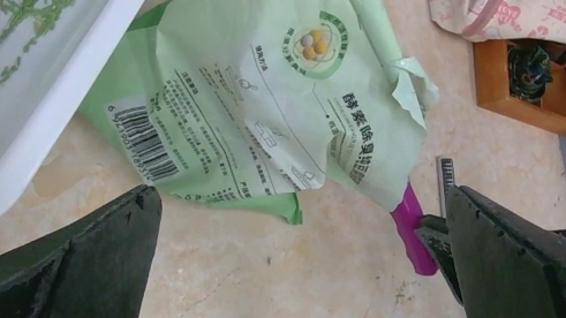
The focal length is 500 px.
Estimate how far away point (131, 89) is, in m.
0.36
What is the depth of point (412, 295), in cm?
56.2
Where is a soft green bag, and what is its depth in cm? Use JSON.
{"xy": [258, 96], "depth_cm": 33.6}
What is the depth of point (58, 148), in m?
0.38
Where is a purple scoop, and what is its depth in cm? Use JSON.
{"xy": [407, 213], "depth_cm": 43.6}
